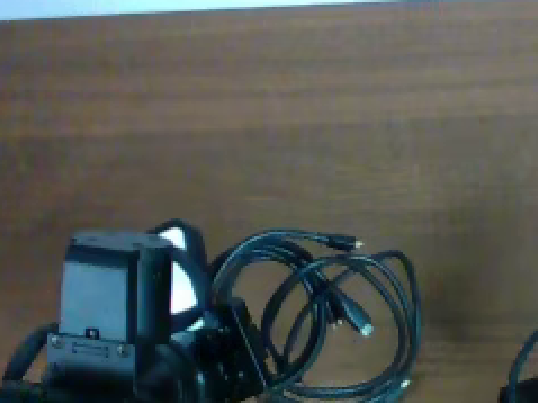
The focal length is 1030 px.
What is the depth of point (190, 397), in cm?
64.0
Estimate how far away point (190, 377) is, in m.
0.640
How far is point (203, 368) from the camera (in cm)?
65.6
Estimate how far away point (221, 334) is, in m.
0.677
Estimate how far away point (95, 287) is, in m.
0.556
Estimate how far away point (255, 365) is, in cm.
67.3
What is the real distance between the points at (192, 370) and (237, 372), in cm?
4.1
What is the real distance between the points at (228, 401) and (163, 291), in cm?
11.8
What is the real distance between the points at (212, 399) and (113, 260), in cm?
14.9
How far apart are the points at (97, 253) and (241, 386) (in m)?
0.158
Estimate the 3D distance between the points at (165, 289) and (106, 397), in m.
0.087
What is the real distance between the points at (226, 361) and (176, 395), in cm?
6.2
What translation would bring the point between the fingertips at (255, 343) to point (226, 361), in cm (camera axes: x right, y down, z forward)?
-0.4, 1.3, -10.2
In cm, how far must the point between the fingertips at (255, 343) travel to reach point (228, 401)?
10.4
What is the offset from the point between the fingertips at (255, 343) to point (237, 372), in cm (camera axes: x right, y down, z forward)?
0.3, 2.0, -10.3
